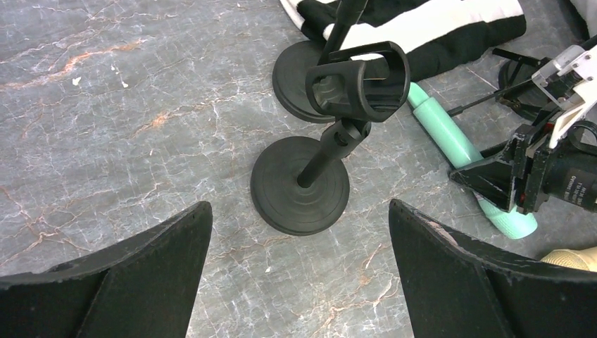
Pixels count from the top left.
Input: How far into the scene is the spot at 159,175, counting from the camera (inches)?
Output: 12.5 inches.
Input: How far into the scene is the spot at 425,184, counting from the camera (inches)?
Output: 15.2 inches.
Input: How far into the scene is the spot at 429,259, counting from the camera (inches)?
Output: 4.0 inches.
Input: How far into the scene is the spot at 558,102, counting from the camera (inches)?
Output: 10.2 inches.
Input: How far into the scene is the spot at 426,122, counting from the camera (inches)?
Output: 15.5 inches.
Input: How far into the scene is the spot at 510,27, counting from the camera (inches)?
Output: 18.8 inches.
